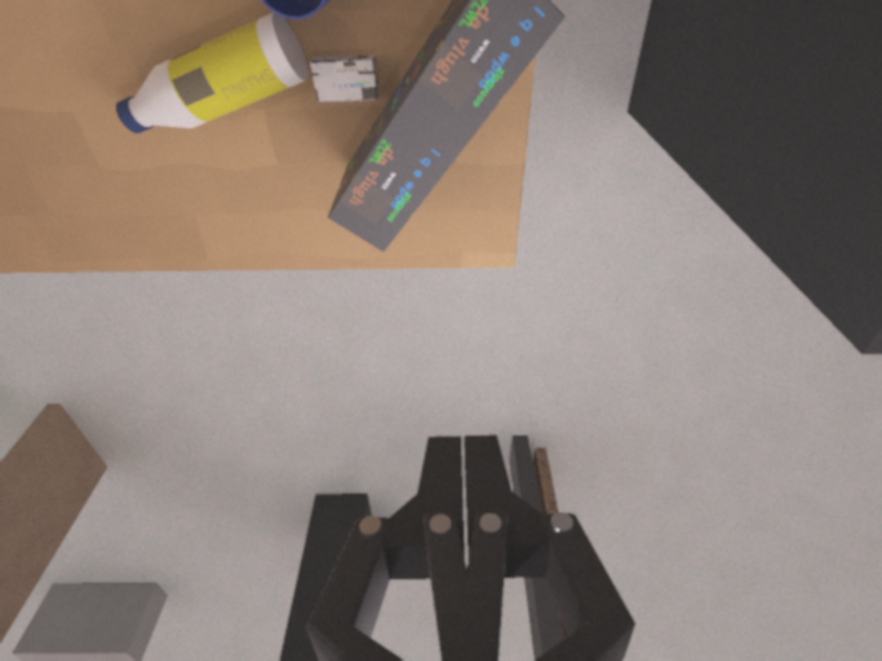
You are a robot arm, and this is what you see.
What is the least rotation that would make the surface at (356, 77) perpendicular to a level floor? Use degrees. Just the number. 90
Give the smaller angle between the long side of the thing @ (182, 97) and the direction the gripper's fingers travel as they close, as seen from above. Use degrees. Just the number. 17
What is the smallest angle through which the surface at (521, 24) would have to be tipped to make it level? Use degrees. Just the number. 0
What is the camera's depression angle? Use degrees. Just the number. 50
